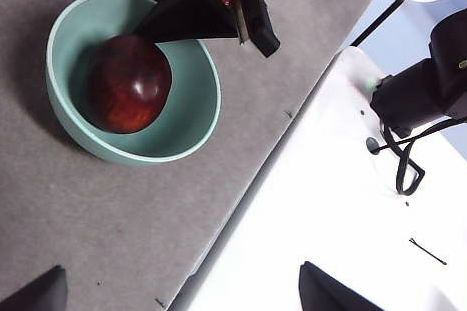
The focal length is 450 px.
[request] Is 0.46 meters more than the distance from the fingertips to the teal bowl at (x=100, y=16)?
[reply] yes
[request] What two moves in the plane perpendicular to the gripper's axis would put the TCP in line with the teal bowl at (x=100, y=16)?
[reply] 0.060 meters to the left and 0.059 meters up
